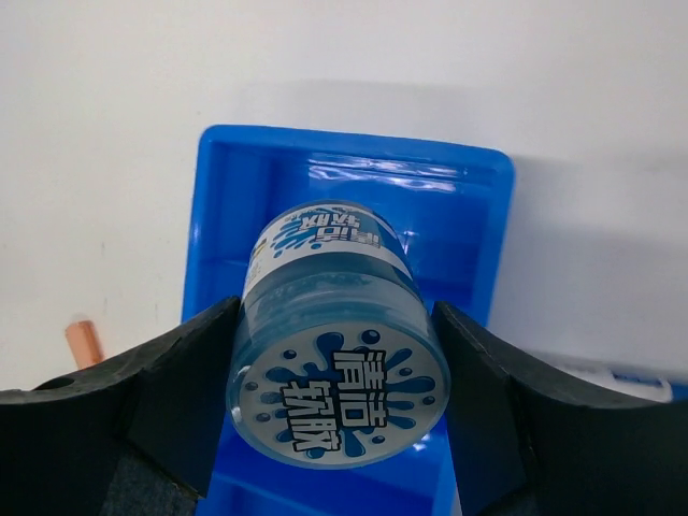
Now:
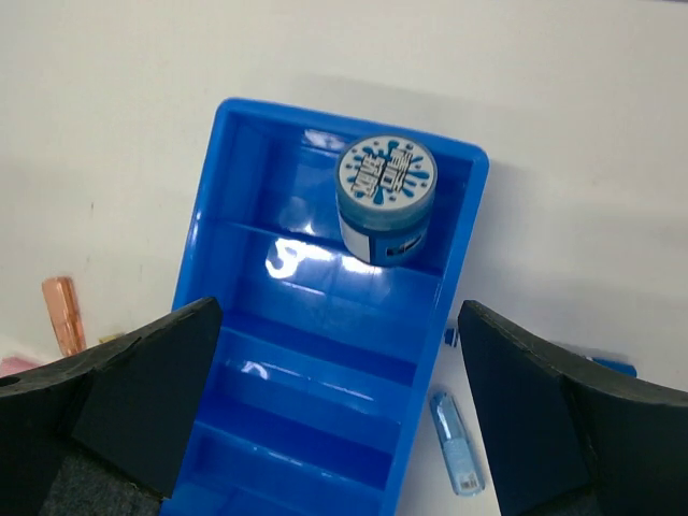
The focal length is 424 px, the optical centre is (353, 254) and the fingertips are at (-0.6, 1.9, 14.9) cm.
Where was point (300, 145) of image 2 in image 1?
[305, 164]
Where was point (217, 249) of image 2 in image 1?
[220, 289]
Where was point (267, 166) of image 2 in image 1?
[271, 189]
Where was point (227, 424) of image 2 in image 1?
[257, 479]
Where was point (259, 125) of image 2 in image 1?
[251, 149]
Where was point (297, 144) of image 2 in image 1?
[301, 163]
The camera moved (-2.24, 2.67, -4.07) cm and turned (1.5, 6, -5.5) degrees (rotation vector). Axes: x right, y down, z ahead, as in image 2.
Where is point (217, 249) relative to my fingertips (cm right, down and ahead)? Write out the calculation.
Match in image 1: (220, 289)
Lens distortion: small
Corrected for the turn = (220, 289) rotated by (-1.5, -6, 5.5) degrees = (166, 286)
Parallax in x = 166 - 217 = -51 px
Pixels from centre = 166 - 353 = -187 px
Depth = (focal length * move right - pixels from centre * move ahead) / parallax = (424 * (-2.24) - (-187) * (-4.07)) / (-51) = (-949.76 - 761.09) / (-51) = -1710.85 / (-51) = 33.5 cm
Right of the camera = (x - centre x) * depth / focal length = (217 - 353) * 33.5 / 424 = -10.7 cm
Down from the camera = (y - centre y) * depth / focal length = (249 - 254) * 33.5 / 424 = -0.4 cm
Offset = (right, down, depth) - fingertips = (-10.7, -0.4, 33.5) - (-0.6, 1.9, 14.9) = (-10.1, -2.3, 18.6) cm
Between the fingers? no
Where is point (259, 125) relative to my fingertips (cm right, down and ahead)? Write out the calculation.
Match in image 1: (251, 149)
Lens distortion: small
Corrected for the turn = (251, 149) rotated by (-1.5, -6, 5.5) degrees = (214, 146)
Parallax in x = 214 - 259 = -45 px
Pixels from centre = 214 - 353 = -139 px
Depth = (focal length * move right - pixels from centre * move ahead) / parallax = (424 * (-2.24) - (-139) * (-4.07)) / (-45) = (-949.76 - 565.73) / (-45) = -1515.49 / (-45) = 33.7 cm
Right of the camera = (x - centre x) * depth / focal length = (259 - 353) * 33.7 / 424 = -7.5 cm
Down from the camera = (y - centre y) * depth / focal length = (125 - 254) * 33.7 / 424 = -10.3 cm
Offset = (right, down, depth) - fingertips = (-7.5, -10.3, 33.7) - (-0.6, 1.9, 14.9) = (-6.9, -12.2, 18.8) cm
Between the fingers? no
